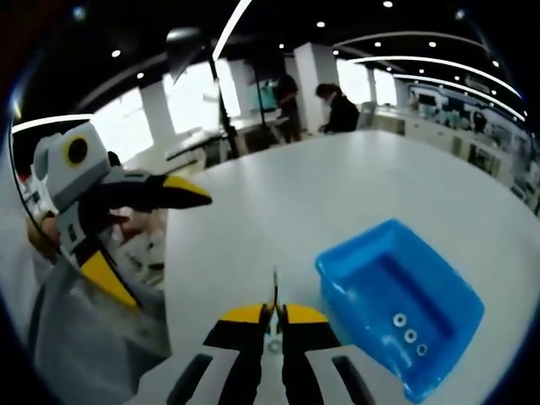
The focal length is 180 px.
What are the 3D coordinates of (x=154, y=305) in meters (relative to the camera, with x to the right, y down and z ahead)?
(-0.164, 0.125, 0.187)

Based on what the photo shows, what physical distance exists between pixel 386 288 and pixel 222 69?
4.252 m

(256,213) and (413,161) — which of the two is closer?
(256,213)

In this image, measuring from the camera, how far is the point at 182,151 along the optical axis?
0.589 m

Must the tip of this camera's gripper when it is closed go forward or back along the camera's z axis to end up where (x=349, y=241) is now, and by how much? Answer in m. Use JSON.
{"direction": "forward", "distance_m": 0.049}

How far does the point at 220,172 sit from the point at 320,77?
349.7 centimetres

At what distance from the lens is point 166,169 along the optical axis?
3.307m

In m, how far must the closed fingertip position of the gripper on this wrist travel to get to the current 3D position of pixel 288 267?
0.103

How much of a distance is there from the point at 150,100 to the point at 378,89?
6010 millimetres

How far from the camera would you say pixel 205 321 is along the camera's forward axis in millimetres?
173

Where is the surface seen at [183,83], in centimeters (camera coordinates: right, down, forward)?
(-180.8, -268.7, 256.6)

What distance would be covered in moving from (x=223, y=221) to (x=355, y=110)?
1.579m

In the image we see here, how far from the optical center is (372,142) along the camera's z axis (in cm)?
66.2

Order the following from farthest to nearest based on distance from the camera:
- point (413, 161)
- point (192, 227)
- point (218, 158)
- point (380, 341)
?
point (218, 158)
point (413, 161)
point (192, 227)
point (380, 341)

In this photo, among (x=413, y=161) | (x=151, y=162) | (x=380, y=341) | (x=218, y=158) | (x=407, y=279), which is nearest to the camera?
(x=380, y=341)

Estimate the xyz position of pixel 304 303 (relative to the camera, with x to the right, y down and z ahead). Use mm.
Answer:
(36, 98, 180)

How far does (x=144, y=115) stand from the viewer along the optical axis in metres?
2.525

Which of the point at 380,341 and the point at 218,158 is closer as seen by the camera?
the point at 380,341

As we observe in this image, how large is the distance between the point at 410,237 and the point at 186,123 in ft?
13.034

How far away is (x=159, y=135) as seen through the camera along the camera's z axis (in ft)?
9.475

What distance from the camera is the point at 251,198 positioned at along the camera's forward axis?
39.4 cm

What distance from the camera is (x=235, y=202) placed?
38.8 centimetres

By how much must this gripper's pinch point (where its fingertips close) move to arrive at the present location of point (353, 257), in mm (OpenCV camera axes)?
(87, -15, 56)

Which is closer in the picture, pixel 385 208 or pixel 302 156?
pixel 385 208

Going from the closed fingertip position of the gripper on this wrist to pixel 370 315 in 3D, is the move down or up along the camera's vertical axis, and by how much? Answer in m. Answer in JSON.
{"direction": "down", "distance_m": 0.044}

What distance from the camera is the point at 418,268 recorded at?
0.493 feet
